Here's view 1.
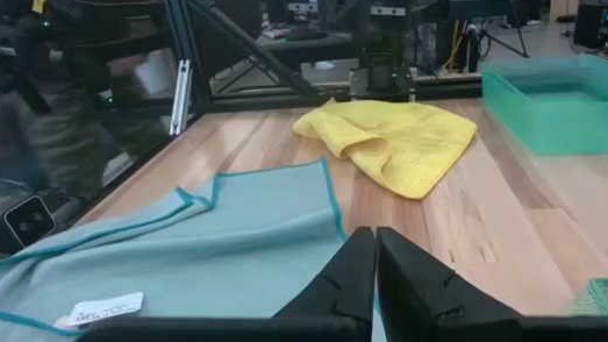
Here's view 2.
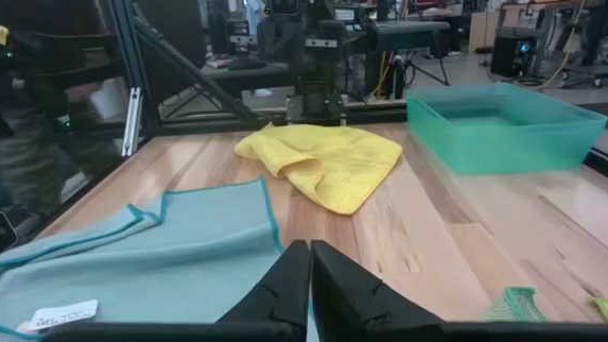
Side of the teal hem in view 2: left.
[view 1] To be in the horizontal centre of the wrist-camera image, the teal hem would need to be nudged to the right.
